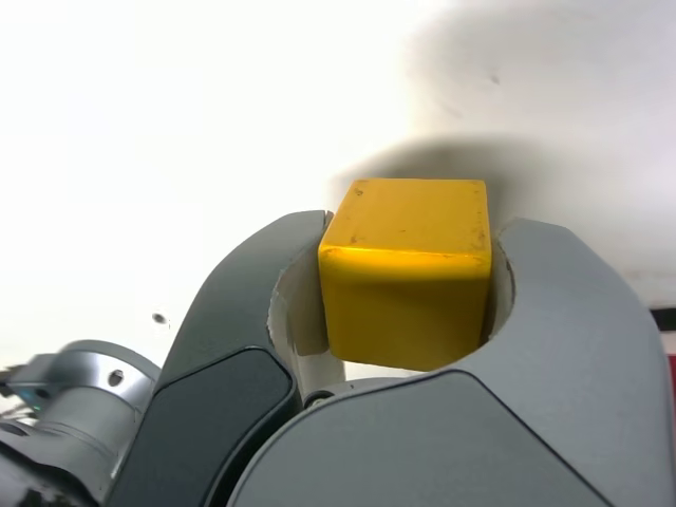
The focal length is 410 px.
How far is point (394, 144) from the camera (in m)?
0.19
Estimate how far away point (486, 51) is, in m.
0.16
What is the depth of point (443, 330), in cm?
10.0
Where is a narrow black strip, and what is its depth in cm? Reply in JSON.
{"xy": [665, 316], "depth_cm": 21.3}
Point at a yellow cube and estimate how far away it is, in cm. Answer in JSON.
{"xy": [405, 247], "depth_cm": 9.3}
